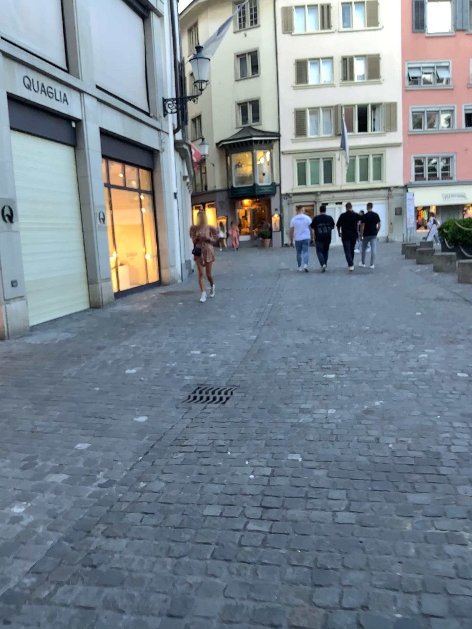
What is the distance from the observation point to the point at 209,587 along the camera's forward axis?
1878 millimetres

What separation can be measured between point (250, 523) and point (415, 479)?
87 centimetres

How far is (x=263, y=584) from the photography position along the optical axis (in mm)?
1869

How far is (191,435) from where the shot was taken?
133 inches

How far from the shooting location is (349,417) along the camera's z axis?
3465 mm

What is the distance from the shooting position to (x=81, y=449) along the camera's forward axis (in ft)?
10.5

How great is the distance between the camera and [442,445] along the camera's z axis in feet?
9.66

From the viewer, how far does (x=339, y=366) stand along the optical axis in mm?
4781

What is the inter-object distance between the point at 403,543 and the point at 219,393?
7.65 ft

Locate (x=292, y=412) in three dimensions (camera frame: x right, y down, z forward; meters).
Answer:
(0.40, 0.73, 3.66)

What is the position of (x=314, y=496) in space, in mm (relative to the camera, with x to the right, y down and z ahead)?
(373, 884, 2465)

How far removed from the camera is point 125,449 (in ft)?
10.5

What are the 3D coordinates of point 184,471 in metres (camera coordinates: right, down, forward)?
(-0.27, 0.89, 2.85)

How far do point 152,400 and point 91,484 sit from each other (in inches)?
53.9

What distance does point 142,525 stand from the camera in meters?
2.34

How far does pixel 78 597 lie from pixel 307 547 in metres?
0.87

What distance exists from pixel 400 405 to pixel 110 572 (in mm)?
2322
